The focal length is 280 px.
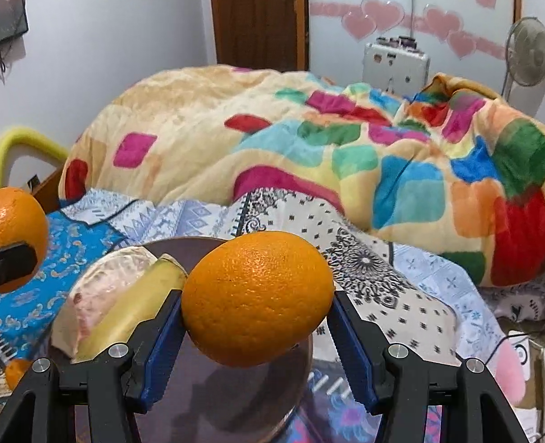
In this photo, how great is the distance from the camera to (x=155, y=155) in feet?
1.51

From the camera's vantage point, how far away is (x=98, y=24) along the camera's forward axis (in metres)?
1.05

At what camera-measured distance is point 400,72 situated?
121.5 cm

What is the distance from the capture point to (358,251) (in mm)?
252

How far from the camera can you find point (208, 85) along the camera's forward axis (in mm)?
689

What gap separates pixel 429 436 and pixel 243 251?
0.551 ft

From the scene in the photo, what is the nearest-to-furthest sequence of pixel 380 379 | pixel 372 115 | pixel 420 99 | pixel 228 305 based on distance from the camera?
1. pixel 380 379
2. pixel 228 305
3. pixel 372 115
4. pixel 420 99

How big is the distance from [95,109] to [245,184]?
1.44 meters

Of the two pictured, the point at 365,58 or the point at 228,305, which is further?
the point at 365,58

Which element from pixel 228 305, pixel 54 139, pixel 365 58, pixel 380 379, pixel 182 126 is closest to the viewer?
pixel 380 379

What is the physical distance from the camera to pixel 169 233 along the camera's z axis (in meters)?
0.36

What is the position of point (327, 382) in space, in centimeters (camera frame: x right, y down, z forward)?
(3.7, 10.4, 15.7)

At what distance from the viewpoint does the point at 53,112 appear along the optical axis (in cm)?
97.9

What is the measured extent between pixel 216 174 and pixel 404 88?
1.33 m

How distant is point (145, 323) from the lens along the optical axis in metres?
0.09

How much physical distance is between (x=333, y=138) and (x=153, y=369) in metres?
0.51

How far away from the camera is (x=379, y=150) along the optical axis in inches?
16.92

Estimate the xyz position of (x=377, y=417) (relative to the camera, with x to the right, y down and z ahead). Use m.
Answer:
(0.068, 0.121, 0.133)

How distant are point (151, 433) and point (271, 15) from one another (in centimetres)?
264.4

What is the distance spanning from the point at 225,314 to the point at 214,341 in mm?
12

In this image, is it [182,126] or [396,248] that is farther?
[182,126]

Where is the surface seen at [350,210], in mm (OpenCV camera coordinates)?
(106, -15, 370)

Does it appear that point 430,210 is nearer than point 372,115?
Yes
